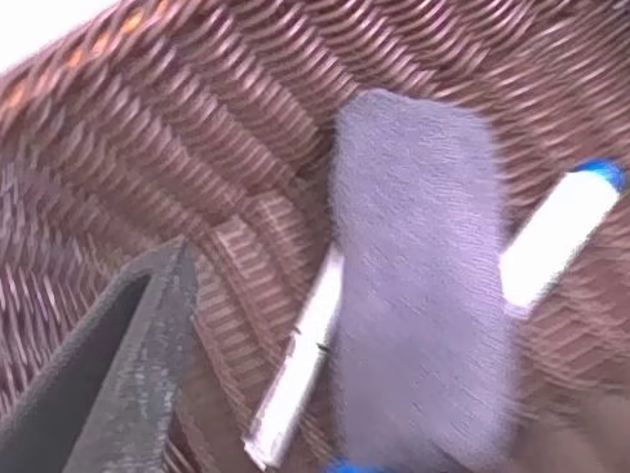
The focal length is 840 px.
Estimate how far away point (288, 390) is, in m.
0.309
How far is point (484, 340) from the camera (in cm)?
28.9
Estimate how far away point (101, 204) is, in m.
0.291
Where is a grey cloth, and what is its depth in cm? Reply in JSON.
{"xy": [424, 353], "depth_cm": 28.9}
